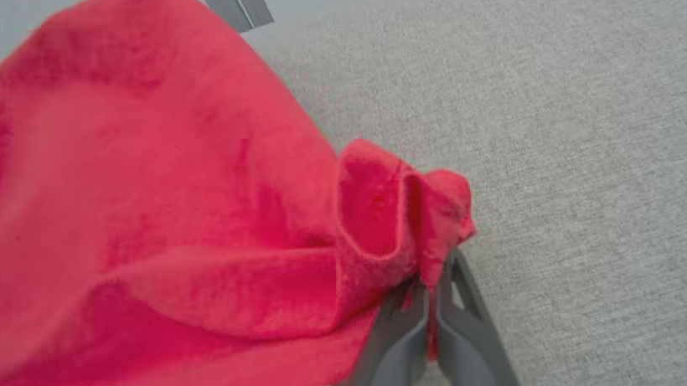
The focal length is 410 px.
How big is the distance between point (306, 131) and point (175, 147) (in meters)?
0.066

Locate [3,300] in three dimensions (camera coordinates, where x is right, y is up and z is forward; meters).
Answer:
(-0.121, -0.039, 0.163)

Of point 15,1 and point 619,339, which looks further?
point 15,1

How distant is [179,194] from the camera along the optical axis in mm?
174

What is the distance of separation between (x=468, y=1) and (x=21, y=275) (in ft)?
0.893

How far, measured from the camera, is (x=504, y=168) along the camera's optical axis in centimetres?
16.4

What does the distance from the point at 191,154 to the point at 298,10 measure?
52.3cm

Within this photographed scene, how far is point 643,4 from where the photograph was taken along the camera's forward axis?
210 millimetres

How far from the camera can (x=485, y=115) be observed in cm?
18.8

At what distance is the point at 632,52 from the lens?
0.186 metres

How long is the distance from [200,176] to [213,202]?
0.014 m

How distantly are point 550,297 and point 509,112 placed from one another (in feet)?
0.306

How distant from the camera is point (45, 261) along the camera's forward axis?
16.9 cm

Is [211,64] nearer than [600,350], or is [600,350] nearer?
[600,350]

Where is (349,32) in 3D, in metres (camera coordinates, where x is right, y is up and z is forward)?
(0.005, 0.107, 0.287)

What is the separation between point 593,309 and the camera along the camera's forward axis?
0.118 m

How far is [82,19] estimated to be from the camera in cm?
20.0

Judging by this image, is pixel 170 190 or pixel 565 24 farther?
pixel 565 24

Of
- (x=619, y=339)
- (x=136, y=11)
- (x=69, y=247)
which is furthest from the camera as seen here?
(x=136, y=11)

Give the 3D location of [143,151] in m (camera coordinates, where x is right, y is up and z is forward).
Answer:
(-0.081, 0.017, 0.188)

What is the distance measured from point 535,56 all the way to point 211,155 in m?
0.163

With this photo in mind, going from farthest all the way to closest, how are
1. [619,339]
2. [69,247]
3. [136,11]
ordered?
[136,11] → [69,247] → [619,339]

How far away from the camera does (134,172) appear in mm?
183
